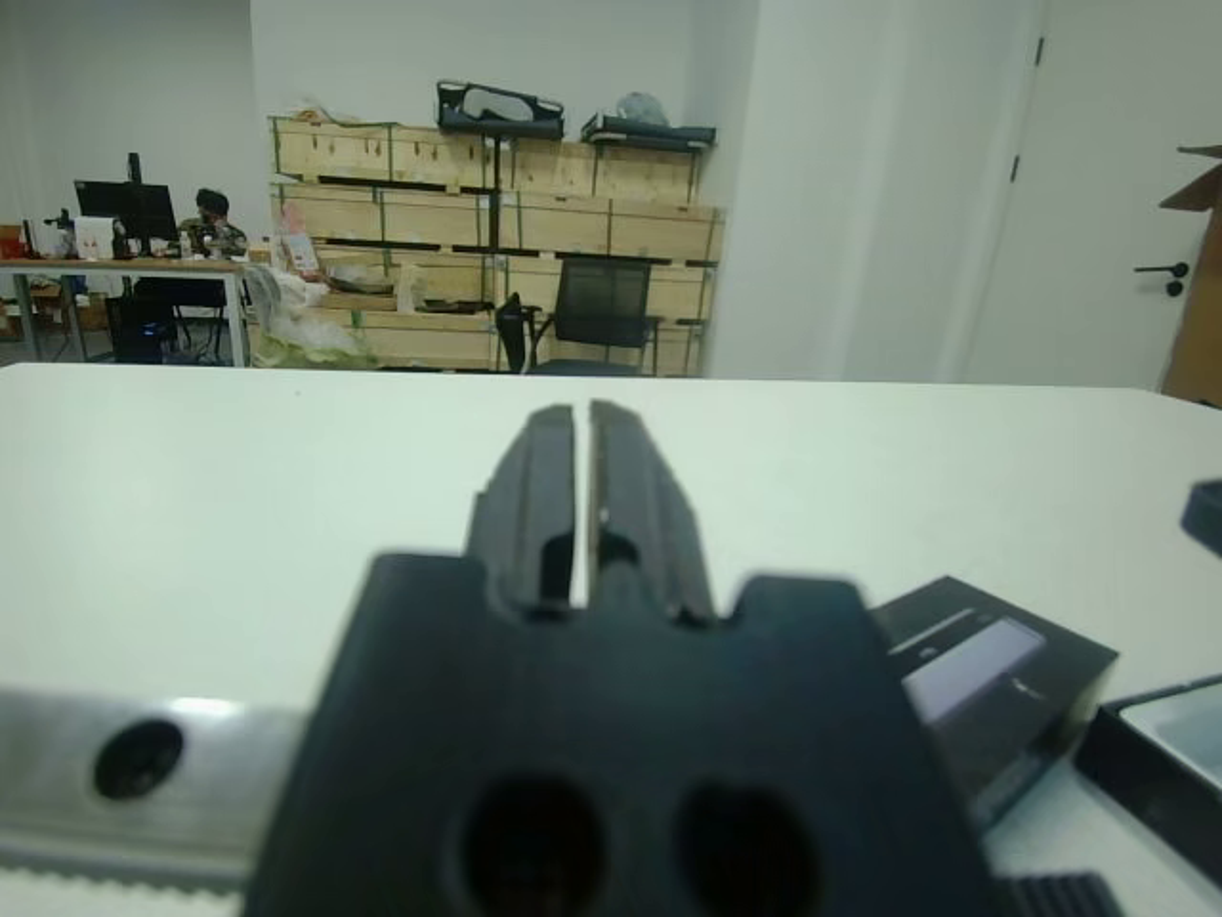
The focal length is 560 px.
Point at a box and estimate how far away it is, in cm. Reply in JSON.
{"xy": [1003, 682], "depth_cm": 15.2}
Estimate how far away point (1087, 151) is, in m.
2.083
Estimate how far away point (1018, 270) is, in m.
2.393
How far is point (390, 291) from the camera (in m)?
2.637
